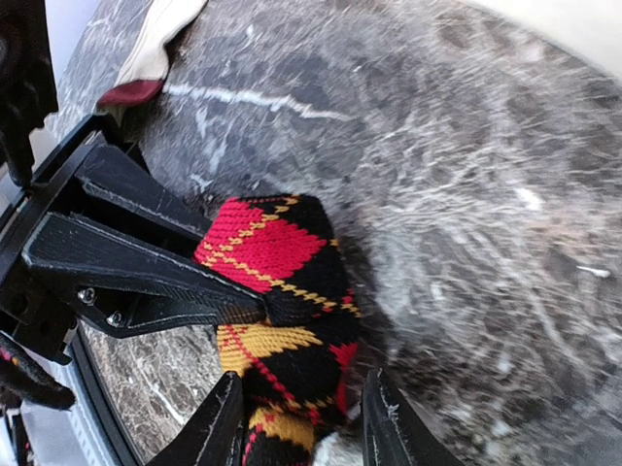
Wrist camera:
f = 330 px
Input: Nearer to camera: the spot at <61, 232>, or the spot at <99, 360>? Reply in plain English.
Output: That's the spot at <61, 232>.
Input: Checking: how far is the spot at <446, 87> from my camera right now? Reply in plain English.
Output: The camera is 4 inches from the spot at <446, 87>.
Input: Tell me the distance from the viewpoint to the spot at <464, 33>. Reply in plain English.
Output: It's roughly 4 inches from the lens.
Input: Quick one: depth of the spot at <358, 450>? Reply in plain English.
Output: That's 4 inches.
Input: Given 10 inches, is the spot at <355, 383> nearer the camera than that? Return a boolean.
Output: True
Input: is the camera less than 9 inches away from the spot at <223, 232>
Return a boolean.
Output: True
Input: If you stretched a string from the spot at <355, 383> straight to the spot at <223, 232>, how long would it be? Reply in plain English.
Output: About 3 inches, straight-line.
